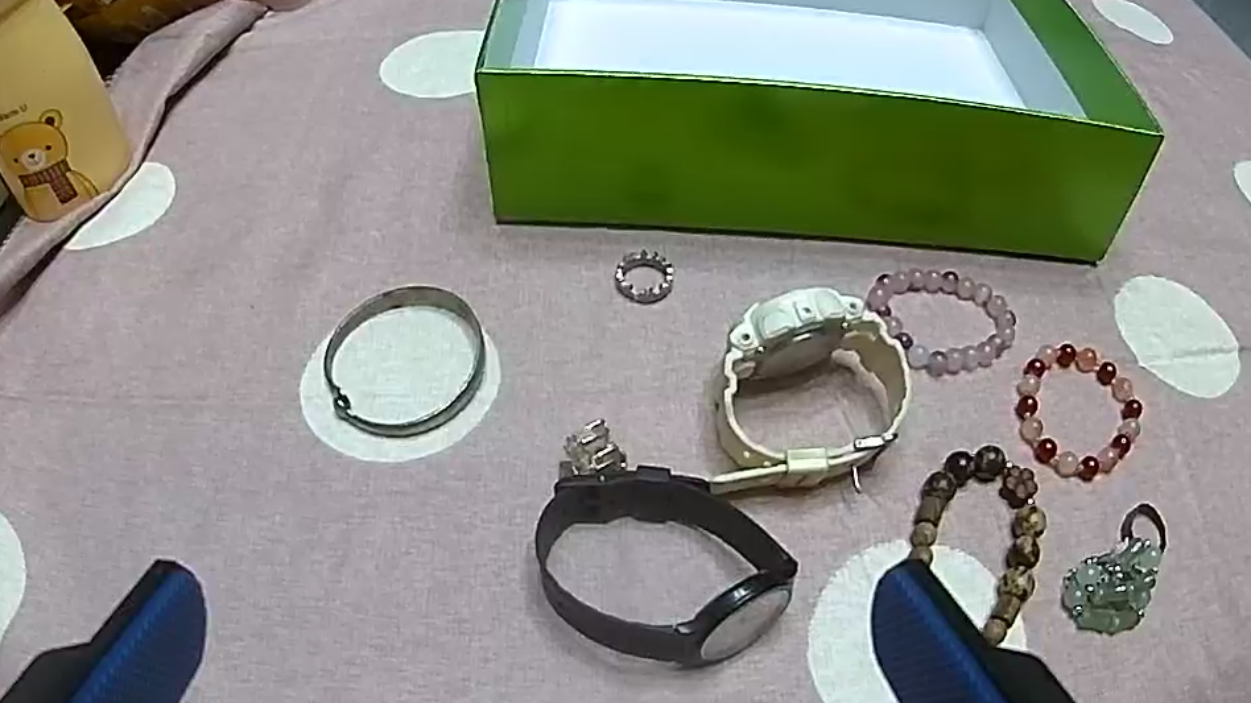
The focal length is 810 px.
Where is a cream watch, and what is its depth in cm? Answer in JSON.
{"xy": [795, 334], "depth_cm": 24.4}
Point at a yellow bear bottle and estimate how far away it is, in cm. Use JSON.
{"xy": [54, 137], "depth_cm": 33.2}
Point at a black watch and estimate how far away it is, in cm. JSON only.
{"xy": [735, 619], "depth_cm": 19.6}
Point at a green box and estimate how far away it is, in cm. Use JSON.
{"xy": [663, 119], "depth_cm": 28.2}
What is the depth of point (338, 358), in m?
0.294
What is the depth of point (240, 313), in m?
0.310
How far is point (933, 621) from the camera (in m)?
0.091
